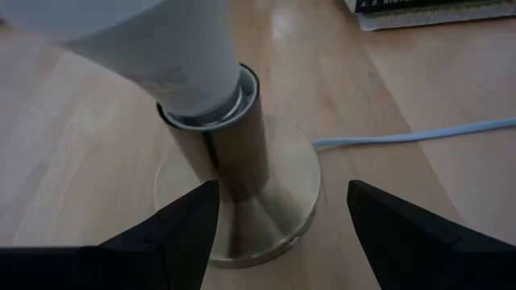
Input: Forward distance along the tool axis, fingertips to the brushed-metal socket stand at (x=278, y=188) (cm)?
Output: 3.8 cm from the fingertips.
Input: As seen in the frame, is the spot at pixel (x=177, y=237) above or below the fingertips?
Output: The spot at pixel (x=177, y=237) appears below the fingertips in the frame.
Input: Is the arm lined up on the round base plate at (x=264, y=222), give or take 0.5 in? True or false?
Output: False.
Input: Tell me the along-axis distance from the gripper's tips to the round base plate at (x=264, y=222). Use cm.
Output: The round base plate at (x=264, y=222): 2.1 cm.
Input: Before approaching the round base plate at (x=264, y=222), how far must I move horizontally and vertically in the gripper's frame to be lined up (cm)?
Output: Go 0.8 cm left and 3.1 cm down.
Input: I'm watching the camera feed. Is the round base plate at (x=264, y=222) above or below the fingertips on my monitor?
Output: In the camera image, the round base plate at (x=264, y=222) is below the fingertips.
